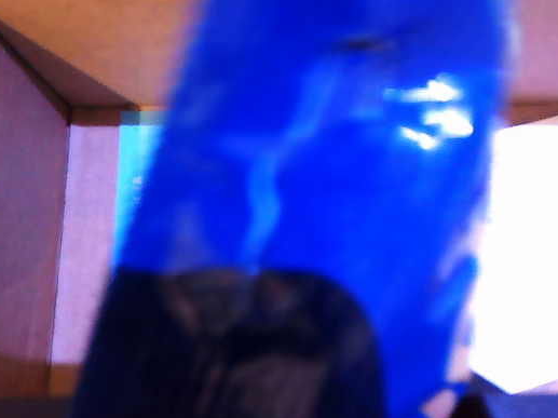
The camera sees pixel (81, 93) at a depth of 6.2 inches.
When pixel (15, 407) and pixel (40, 113) are compared by distance to the camera, the closer is pixel (15, 407).
Comparing pixel (153, 3) and pixel (544, 279), the smaller distance from the camera belongs to pixel (153, 3).
The scene depth at pixel (93, 282) is 6.1 inches.
Measured from the camera, pixel (169, 35) is 4.9 inches away.
From pixel (153, 3) to pixel (81, 93) it is 2.3 inches.
